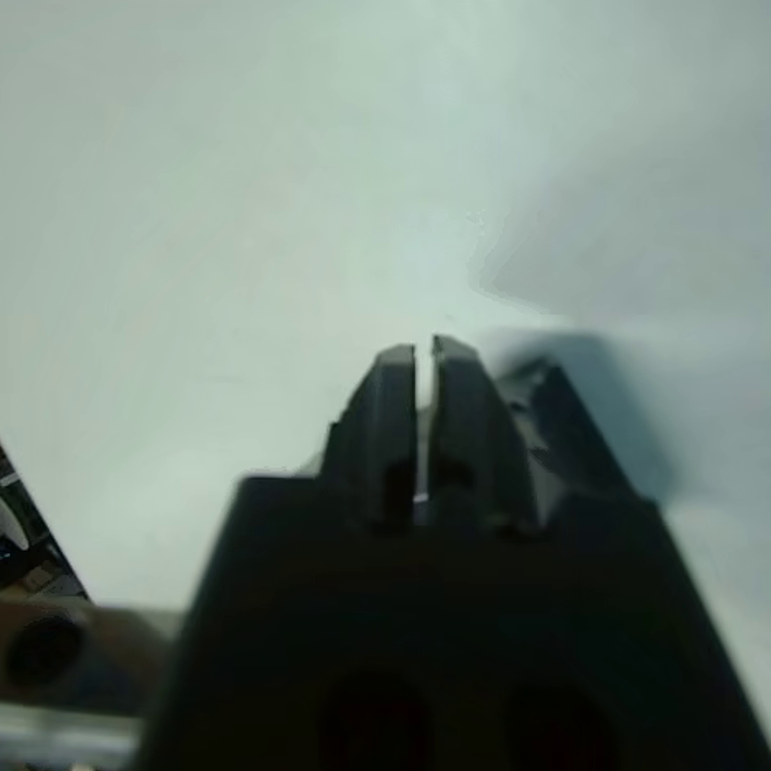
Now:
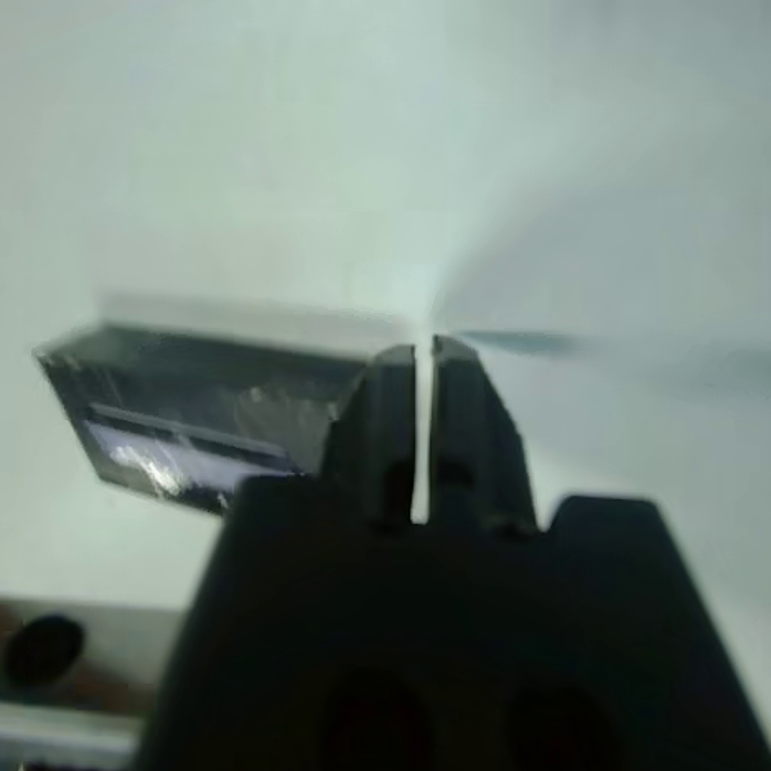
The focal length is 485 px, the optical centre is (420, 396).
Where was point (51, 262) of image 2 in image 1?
[286, 409]
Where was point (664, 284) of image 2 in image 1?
out of view
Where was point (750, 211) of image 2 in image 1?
out of view
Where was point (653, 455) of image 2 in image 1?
out of view
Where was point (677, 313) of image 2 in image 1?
out of view
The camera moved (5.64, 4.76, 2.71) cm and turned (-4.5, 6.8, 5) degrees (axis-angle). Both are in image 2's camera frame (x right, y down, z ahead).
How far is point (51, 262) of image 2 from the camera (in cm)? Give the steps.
Same point in image 1: (286, 409)
Lens distortion: small
Corrected for the turn = (286, 409) rotated by (4.5, -6.8, -5) degrees = (222, 385)
Parallax in x = 222 - 51 = 171 px
Pixels from centre = 222 - 420 = -198 px
Depth = (focal length × move right - pixels from centre × move ahead) / parallax = (485 × 5.64 - (-198) × 2.71) / 171 = (2735.4 - (-536.58)) / 171 = 3271.98 / 171 = 19.1 cm
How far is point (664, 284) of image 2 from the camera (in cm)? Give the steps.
Same point in image 1: out of view, so can't triangulate
Depth ≈ 11.8 cm
